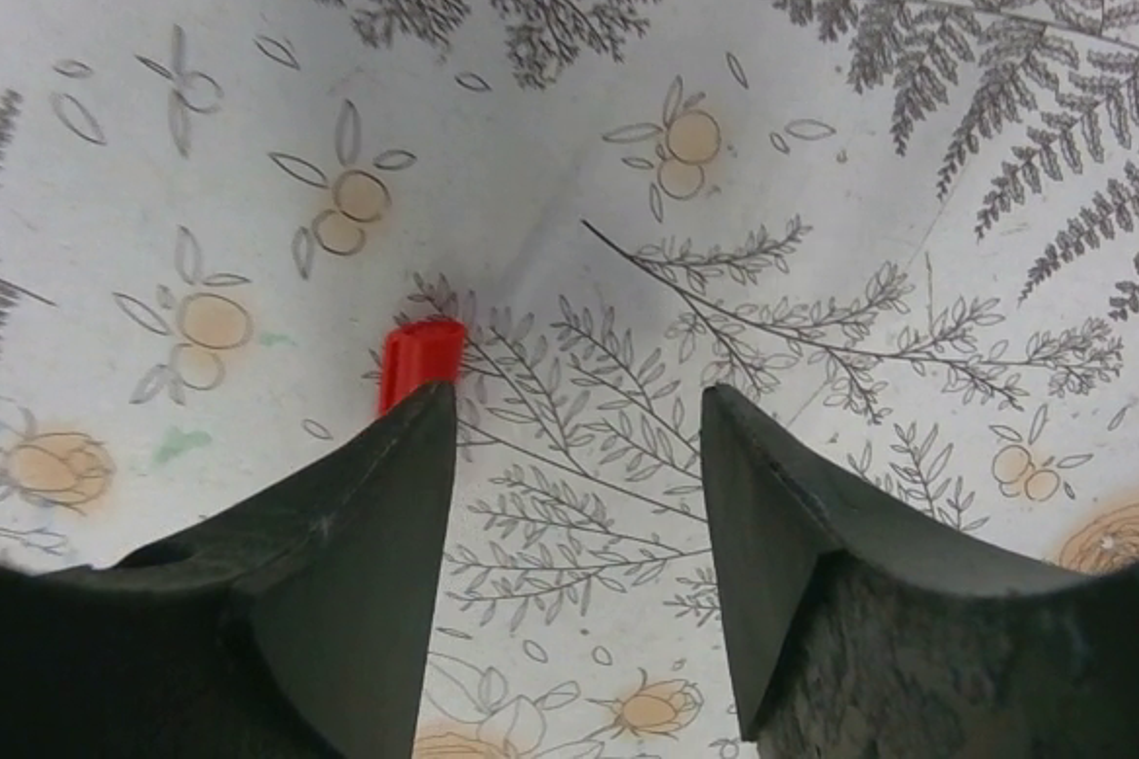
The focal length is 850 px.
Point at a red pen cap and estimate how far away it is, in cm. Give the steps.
Pixel: (426, 344)
Endpoints: (381, 375), (465, 337)
Span in the image = sqrt((465 - 381)**2 + (375 - 337)**2) = 92 px
Physical span ~ 1.8 cm
Depth = focal length * physical span / span in the image = 850 * 1.8 / 92 = 16.6 cm
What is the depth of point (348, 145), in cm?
14.8
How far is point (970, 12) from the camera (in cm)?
15.3
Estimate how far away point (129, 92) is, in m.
0.141
